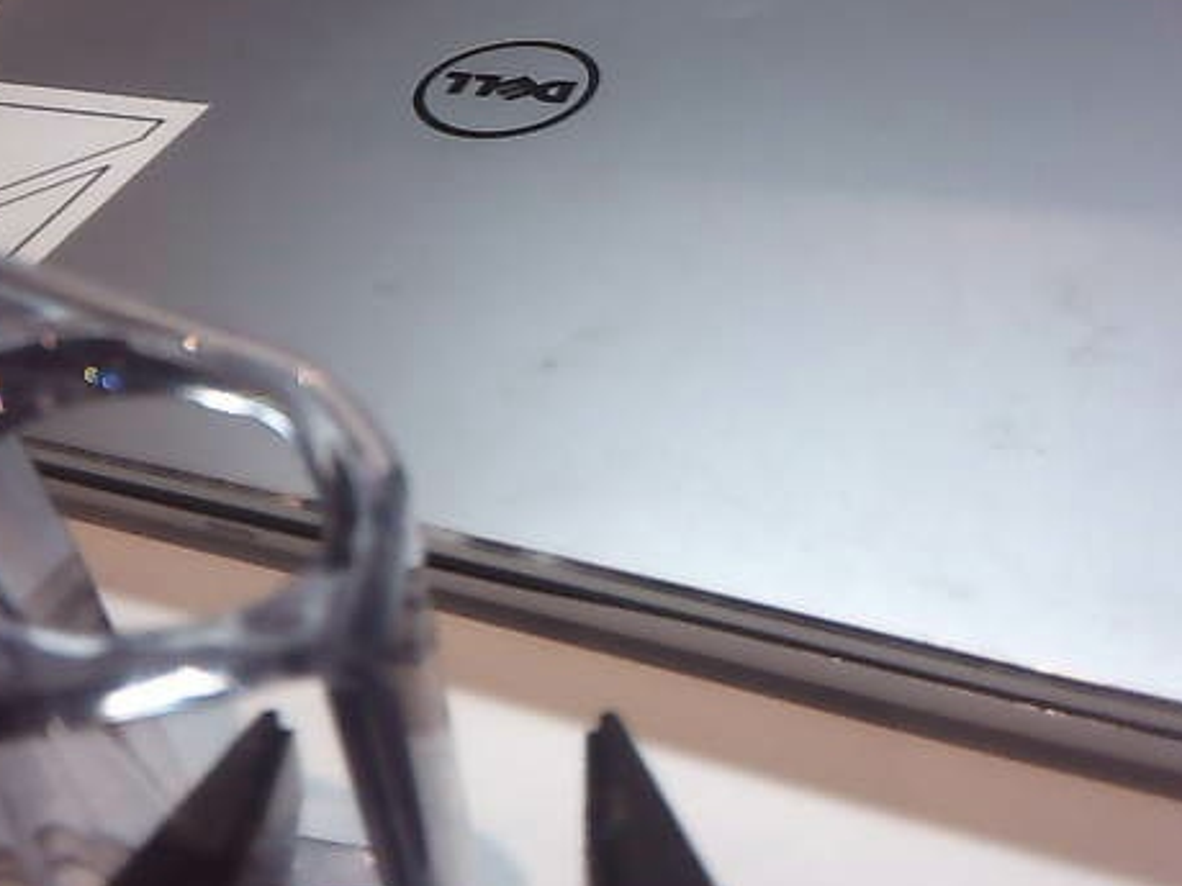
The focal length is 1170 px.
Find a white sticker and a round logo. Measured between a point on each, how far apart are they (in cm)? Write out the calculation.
White sticker: at (3, 165), depth ≈ 24.9 cm
Round logo: at (504, 88), depth ≈ 24.8 cm
Offset across the image ≈ 10.7 cm
Depth offset = 24.9 − 24.8 = 0.1 cm
Total distance = √(offset across the image² + depth offset²) = √(10.7² + 0.1²) = 10.7 cm
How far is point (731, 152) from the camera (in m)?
0.220
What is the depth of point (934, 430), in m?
0.162
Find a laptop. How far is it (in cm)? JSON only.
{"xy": [831, 281], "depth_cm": 18.8}
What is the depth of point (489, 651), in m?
0.166
